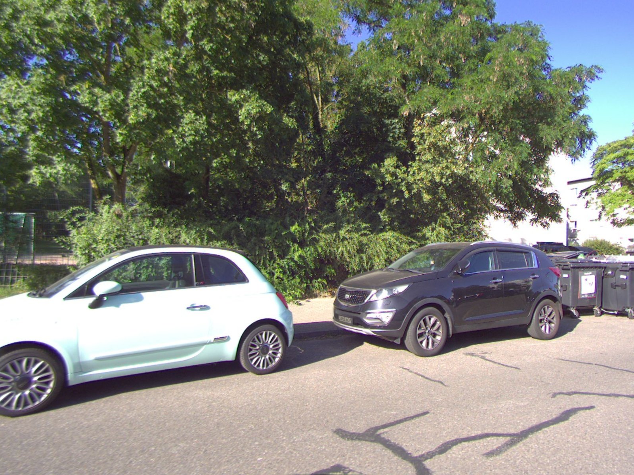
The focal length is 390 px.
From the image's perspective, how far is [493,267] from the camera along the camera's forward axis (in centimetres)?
624

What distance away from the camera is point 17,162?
36.2 ft

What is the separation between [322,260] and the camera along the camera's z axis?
11.0 m

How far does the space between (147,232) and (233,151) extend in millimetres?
2586

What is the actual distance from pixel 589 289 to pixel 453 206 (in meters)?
4.21

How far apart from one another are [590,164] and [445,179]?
39090 millimetres

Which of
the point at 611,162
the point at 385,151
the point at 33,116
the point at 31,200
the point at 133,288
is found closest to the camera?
the point at 133,288

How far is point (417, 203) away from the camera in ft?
38.3

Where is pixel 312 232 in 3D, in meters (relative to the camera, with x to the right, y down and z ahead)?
(-0.11, -0.13, 10.26)

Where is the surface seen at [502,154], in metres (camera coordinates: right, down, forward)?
(4.90, -2.11, 10.14)

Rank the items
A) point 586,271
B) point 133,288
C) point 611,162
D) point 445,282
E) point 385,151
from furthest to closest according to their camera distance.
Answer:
point 611,162
point 385,151
point 586,271
point 445,282
point 133,288

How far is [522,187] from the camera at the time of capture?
1306cm

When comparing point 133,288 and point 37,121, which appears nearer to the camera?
point 133,288

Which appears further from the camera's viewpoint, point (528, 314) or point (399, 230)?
point (399, 230)

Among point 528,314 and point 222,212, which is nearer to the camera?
point 528,314

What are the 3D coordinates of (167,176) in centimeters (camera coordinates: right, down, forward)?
(-563, -221, 1494)

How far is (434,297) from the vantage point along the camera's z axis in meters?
5.50

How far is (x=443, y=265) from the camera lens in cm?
588

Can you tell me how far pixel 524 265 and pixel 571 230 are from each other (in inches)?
2865

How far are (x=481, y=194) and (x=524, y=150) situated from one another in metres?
2.30

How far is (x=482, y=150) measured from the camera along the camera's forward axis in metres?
11.1

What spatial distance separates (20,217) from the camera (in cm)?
1506

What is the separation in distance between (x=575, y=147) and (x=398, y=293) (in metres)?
8.09
